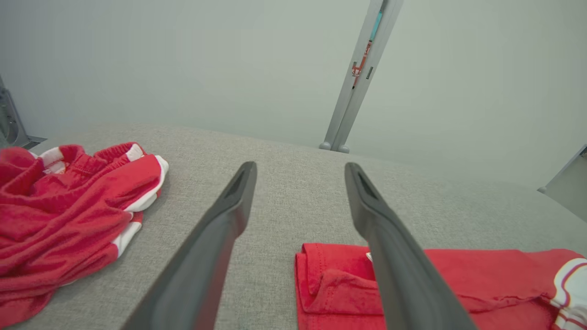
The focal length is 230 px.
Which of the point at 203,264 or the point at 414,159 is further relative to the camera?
the point at 414,159

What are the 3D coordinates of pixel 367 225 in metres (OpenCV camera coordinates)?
(0.026, 0.024, 0.080)

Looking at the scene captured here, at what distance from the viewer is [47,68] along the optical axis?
22.83 inches

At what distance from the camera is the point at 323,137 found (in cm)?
74.4

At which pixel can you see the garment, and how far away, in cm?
(458, 284), 21.9 cm

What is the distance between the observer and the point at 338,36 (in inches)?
22.95

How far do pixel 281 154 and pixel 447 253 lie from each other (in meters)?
0.26

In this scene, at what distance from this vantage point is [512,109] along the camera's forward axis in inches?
28.21

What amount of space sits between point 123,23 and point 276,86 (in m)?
0.41

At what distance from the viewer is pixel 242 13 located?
0.54 metres

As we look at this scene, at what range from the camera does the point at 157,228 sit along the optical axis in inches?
8.32

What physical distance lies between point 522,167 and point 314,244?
1.10m

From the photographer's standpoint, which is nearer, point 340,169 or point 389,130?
point 340,169

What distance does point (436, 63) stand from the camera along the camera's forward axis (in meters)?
0.63

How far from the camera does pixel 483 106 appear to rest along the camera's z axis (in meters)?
0.71

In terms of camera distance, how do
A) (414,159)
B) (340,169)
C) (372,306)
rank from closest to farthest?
(372,306)
(340,169)
(414,159)

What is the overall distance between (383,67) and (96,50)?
77.7cm

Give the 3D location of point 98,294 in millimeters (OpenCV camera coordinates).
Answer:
(-144, 101, 158)
